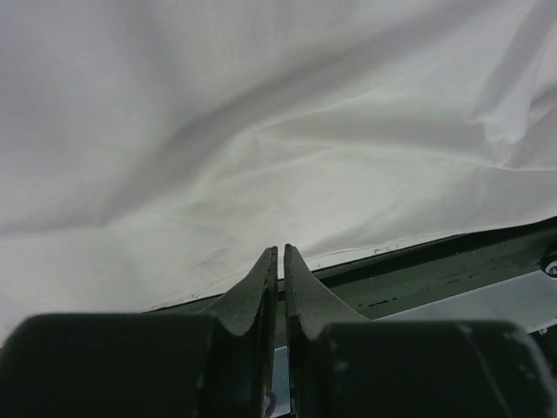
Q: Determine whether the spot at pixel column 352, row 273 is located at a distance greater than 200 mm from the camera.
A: Yes
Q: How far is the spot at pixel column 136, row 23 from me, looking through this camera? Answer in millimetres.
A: 119
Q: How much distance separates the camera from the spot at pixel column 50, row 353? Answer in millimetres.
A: 32
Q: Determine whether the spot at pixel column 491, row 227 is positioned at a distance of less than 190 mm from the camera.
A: No
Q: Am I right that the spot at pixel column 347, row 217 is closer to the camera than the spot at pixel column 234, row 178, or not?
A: No
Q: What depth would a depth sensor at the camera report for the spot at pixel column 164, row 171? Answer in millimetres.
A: 171
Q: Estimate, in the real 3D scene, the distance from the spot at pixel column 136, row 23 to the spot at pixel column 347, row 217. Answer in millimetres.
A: 176
